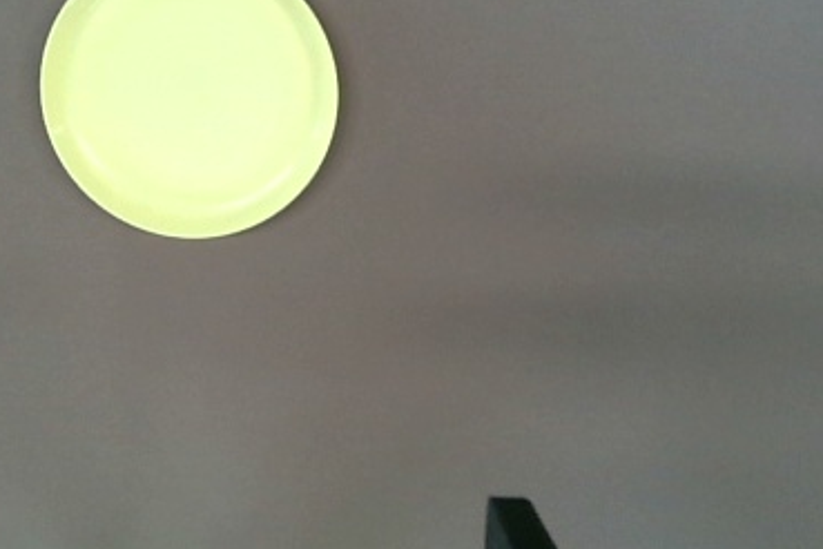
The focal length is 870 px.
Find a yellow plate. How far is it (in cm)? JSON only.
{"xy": [186, 72], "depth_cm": 54.7}
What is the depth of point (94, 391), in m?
0.62
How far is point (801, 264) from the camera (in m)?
0.58
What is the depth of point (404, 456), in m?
0.63
